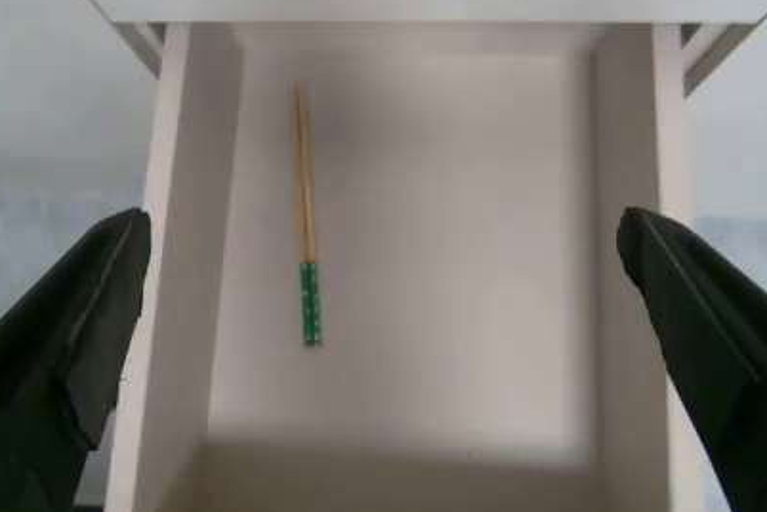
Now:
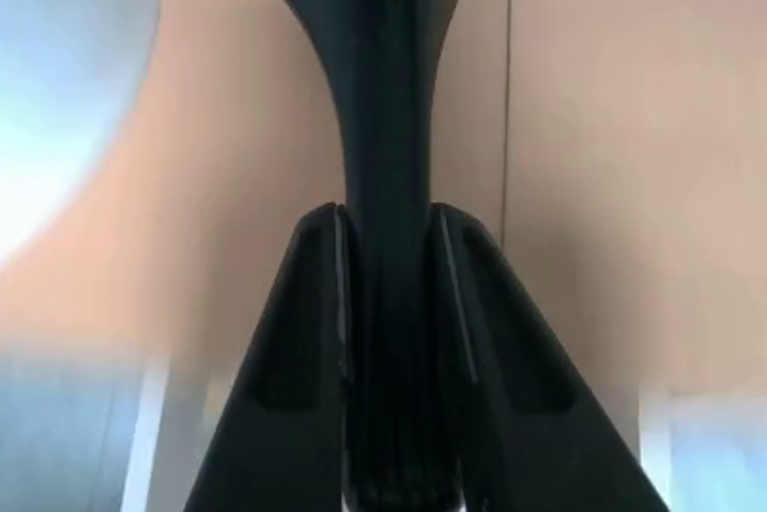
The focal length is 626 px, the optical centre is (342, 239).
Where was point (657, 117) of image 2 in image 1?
out of view
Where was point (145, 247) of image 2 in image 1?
out of view
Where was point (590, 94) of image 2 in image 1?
out of view
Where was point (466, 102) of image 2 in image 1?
out of view
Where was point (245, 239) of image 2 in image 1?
out of view
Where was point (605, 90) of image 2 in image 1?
out of view
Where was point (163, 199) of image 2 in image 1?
out of view
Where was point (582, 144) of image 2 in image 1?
out of view
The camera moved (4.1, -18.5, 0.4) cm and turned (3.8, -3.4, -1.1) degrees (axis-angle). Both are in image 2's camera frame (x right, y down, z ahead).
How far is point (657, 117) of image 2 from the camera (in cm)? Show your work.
Same point in image 1: out of view, so can't triangulate
Depth by eye ~ 15.4 cm
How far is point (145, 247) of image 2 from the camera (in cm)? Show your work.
Same point in image 1: out of view, so can't triangulate
Depth by eye ~ 16.5 cm
